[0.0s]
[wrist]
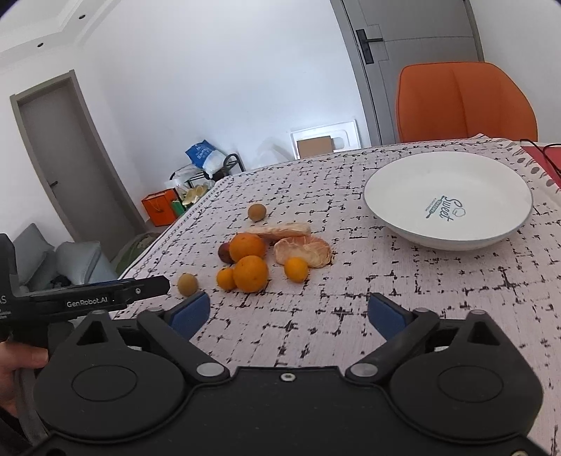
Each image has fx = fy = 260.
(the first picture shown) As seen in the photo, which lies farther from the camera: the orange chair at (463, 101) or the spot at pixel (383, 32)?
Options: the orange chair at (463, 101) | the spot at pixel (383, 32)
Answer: the spot at pixel (383, 32)
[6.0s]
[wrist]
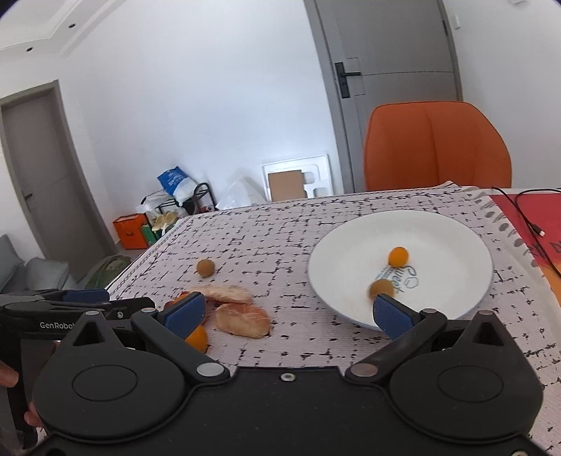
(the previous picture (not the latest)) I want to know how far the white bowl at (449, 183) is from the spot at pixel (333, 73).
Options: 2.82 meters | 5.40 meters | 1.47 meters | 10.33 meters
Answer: 1.47 meters
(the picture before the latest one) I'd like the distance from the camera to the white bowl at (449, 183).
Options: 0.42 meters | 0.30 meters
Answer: 0.30 meters
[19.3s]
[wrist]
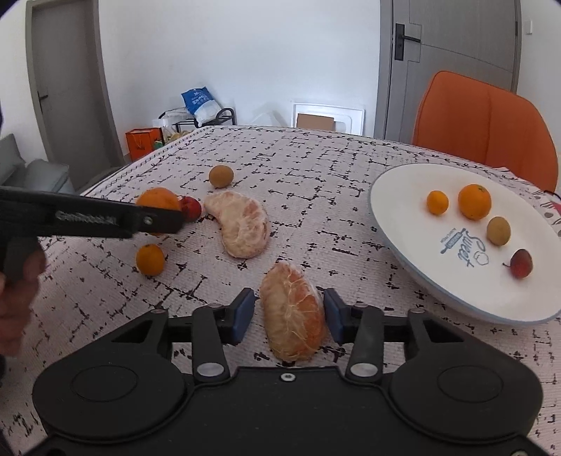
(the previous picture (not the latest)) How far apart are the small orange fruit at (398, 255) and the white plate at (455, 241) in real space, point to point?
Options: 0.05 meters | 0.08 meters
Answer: 0.08 meters
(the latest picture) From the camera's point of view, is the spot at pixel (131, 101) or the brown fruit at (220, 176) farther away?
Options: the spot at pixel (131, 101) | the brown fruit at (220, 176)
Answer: the spot at pixel (131, 101)
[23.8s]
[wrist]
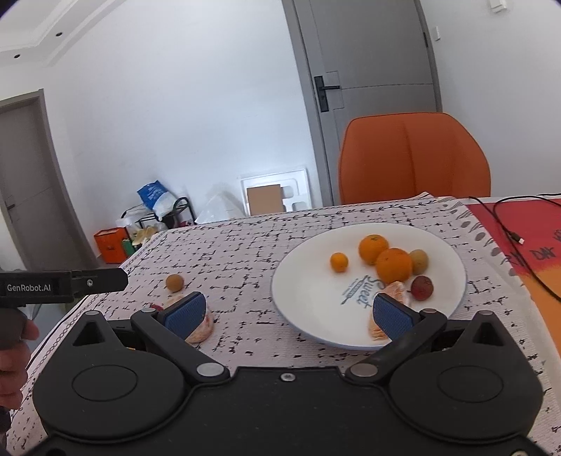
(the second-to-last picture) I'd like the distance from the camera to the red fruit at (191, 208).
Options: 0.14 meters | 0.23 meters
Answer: 0.23 meters
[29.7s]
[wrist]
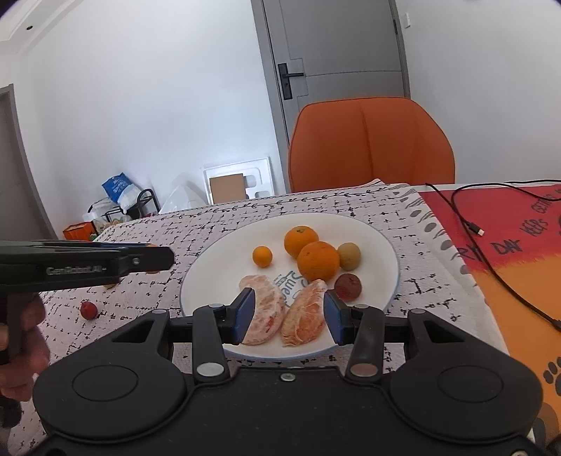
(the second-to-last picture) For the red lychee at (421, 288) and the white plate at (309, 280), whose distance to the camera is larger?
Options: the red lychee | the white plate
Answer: the white plate
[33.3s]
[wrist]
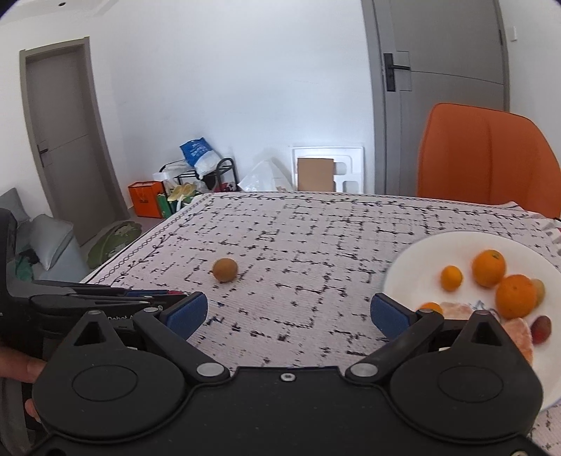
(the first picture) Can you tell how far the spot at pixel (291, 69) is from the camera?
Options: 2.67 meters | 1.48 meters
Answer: 1.48 meters
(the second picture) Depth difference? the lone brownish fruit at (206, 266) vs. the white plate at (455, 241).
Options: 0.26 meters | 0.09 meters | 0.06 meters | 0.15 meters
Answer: 0.09 meters
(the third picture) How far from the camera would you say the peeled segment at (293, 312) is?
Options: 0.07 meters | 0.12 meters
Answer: 0.12 meters
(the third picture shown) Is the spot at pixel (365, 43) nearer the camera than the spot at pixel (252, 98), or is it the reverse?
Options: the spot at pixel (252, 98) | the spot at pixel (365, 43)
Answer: the spot at pixel (365, 43)
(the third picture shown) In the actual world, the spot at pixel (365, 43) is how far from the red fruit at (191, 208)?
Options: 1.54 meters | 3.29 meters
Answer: 1.54 meters
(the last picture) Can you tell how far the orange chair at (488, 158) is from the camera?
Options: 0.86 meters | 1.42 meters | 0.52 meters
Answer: 0.52 meters
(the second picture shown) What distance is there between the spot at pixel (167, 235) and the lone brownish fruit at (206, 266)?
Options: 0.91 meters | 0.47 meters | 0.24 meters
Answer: 0.24 meters
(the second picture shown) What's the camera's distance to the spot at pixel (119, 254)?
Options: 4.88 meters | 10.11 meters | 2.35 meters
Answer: 2.35 meters
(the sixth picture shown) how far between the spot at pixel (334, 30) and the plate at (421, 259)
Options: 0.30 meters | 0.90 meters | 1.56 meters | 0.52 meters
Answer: 1.56 meters
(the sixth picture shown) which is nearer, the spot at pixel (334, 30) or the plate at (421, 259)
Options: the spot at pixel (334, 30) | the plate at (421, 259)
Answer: the plate at (421, 259)
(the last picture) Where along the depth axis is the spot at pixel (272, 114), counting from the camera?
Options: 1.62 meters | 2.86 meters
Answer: 1.62 meters
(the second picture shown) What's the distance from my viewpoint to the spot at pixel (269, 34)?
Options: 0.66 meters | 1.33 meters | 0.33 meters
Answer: 1.33 meters
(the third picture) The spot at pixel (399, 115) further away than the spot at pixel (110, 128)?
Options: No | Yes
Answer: No
